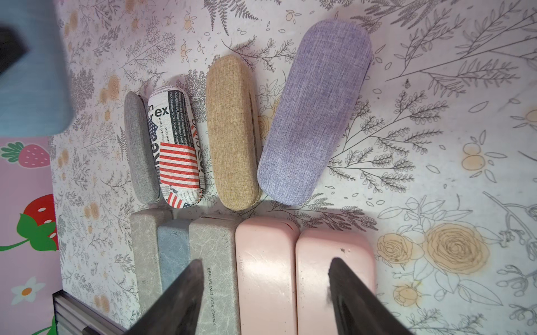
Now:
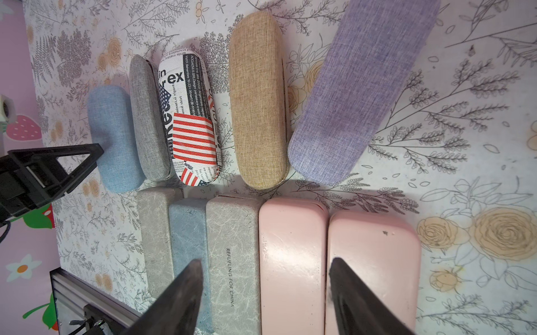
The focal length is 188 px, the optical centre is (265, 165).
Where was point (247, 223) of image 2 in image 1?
[224, 243]
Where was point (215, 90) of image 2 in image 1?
[198, 120]
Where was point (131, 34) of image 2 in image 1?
[127, 72]
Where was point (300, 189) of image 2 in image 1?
[274, 209]
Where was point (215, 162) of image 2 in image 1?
[197, 185]
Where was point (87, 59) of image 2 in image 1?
[90, 93]
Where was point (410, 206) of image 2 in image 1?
[370, 224]
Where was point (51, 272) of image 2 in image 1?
[54, 295]
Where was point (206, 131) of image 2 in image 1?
[189, 157]
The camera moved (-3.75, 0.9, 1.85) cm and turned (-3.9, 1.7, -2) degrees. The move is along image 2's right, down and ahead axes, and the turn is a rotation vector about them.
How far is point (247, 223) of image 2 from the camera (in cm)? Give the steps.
In image 1: (224, 243)
Lens distortion: small, but non-square pixels can throw off triangulation
Estimated depth ≈ 20.3 cm
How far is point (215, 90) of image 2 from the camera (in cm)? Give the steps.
In image 1: (198, 120)
Lens distortion: small
Corrected for the turn = (198, 120) rotated by (3.9, -1.7, 2) degrees = (192, 103)
Disparity in x = 192 - 215 = -23 px
Pixels from centre = 192 - 265 = -73 px
Depth = (focal length · move right - pixels from centre · move ahead) / disparity = (188 · (-3.75) - (-73) · 1.85) / (-23) = (-705 - (-135.05)) / (-23) = -569.95 / (-23) = 24.8 cm
